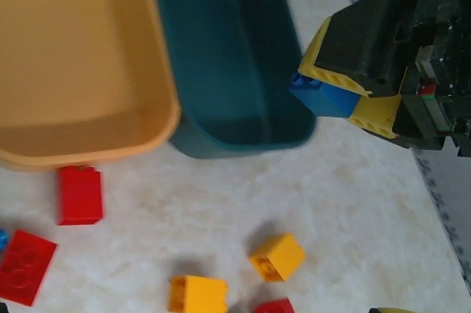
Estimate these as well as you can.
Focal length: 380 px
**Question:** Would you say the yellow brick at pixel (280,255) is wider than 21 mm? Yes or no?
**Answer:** Yes.

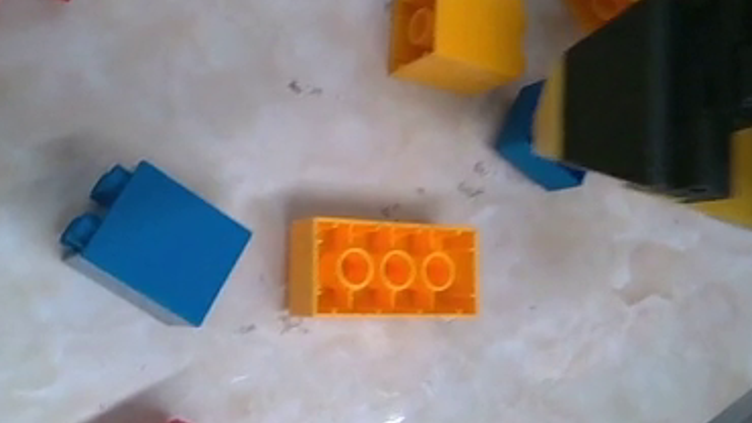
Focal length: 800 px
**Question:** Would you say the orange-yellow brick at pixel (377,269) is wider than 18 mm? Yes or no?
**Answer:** Yes.

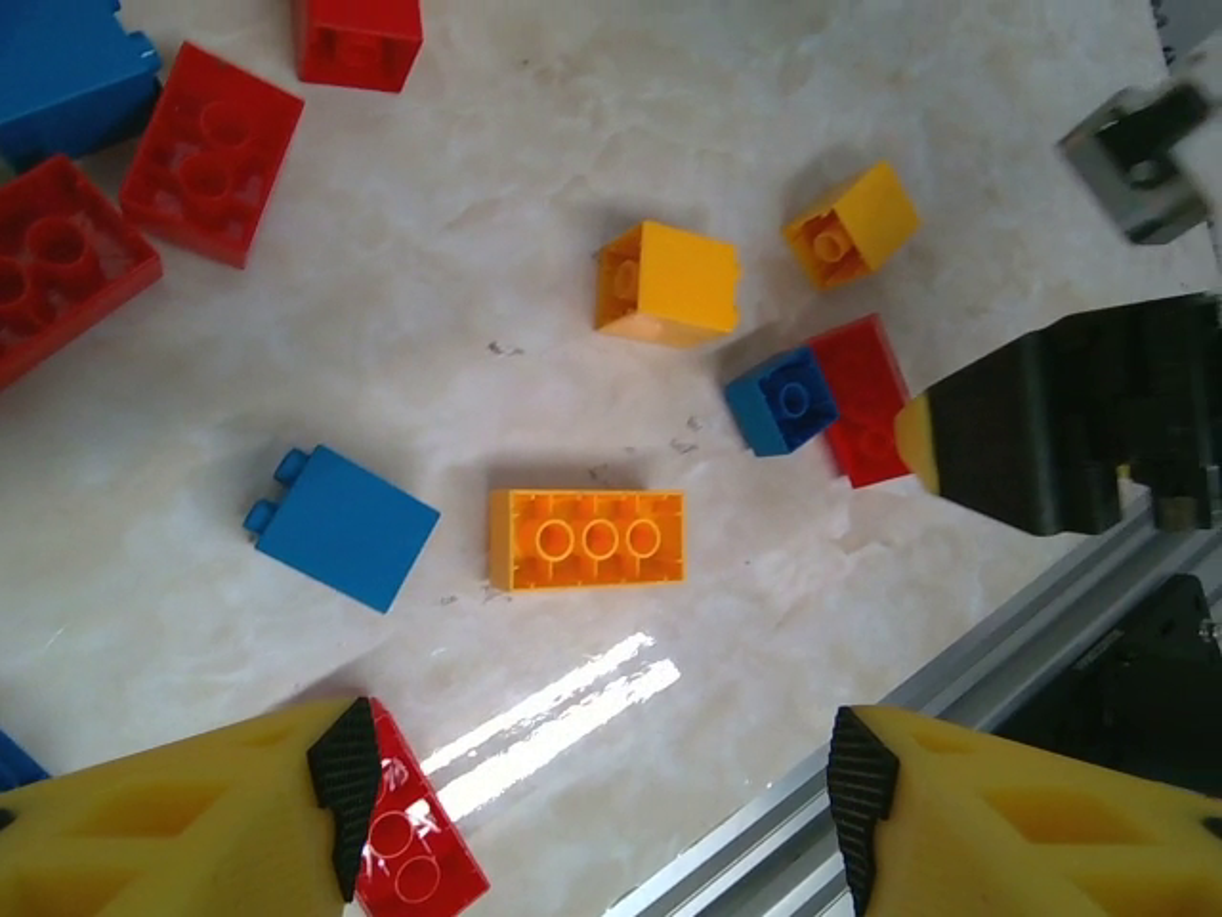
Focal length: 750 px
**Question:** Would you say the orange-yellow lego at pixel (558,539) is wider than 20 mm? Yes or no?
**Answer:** Yes.

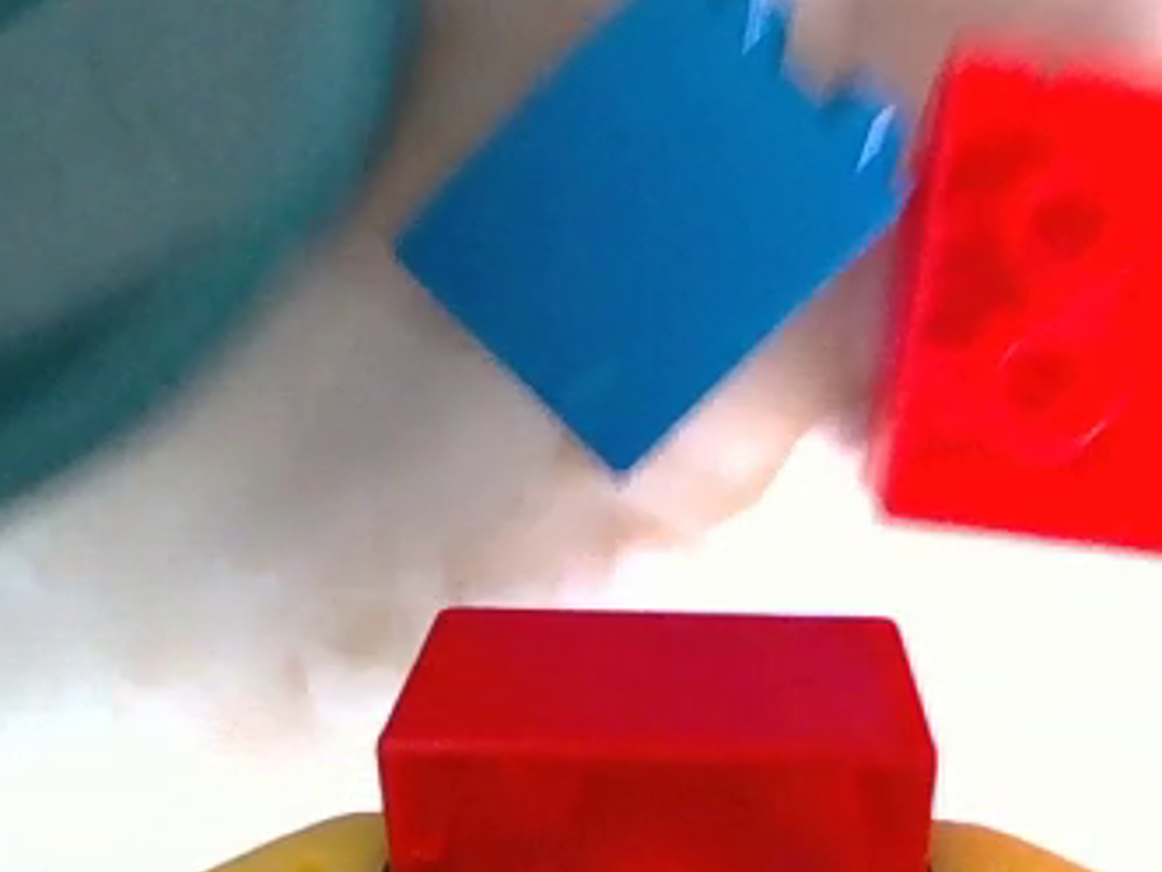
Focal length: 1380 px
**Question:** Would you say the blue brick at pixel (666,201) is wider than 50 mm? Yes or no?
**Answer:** No.

